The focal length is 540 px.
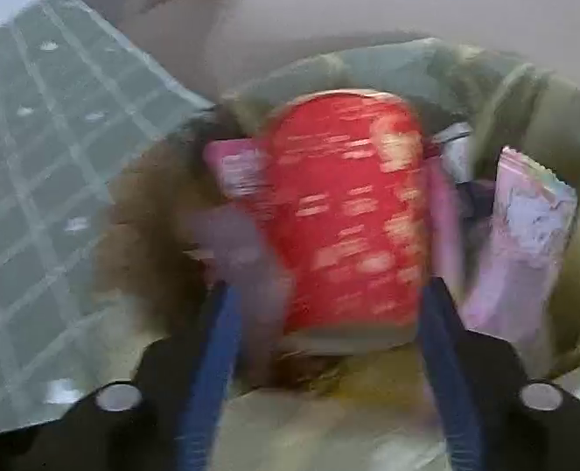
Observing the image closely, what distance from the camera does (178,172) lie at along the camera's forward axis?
231mm

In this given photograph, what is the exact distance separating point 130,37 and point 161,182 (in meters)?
1.13

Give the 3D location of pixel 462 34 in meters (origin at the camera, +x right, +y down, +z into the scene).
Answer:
(0.086, -0.099, 0.248)

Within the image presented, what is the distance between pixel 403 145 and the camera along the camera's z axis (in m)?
0.19

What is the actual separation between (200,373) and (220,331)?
15mm

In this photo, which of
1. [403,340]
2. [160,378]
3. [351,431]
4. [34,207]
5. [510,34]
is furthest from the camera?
[34,207]

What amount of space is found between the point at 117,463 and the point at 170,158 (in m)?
0.17

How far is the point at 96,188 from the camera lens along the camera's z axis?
0.33 metres

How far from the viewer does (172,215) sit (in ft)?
0.73

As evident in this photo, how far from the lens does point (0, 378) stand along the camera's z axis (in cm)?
26.1

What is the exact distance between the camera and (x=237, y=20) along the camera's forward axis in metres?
0.30

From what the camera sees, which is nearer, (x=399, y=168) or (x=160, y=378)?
(x=160, y=378)

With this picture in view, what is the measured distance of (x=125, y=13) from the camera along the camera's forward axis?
130.0 centimetres

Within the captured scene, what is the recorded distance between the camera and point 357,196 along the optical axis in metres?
0.18

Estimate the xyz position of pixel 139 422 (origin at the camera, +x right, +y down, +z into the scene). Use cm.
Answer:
(-2.4, 3.0, 8.0)

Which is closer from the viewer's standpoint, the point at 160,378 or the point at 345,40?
the point at 160,378

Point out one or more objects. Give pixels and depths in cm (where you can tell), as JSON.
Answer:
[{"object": "red paper cup", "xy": [352, 221], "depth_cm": 17.7}, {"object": "pink wrapper", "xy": [527, 238]}, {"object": "tablecloth", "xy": [11, 133], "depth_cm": 41.4}]

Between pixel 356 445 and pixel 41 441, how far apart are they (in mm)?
72
